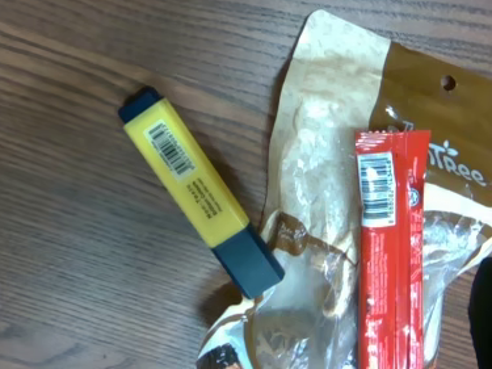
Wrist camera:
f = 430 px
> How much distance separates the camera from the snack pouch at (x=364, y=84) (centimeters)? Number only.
20.3
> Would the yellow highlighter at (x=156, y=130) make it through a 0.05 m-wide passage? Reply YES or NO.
YES.
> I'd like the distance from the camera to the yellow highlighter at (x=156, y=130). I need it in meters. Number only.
0.204
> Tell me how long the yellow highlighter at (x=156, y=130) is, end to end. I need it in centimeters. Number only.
11.6
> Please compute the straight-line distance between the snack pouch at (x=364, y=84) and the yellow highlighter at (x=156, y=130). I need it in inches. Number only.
4.0
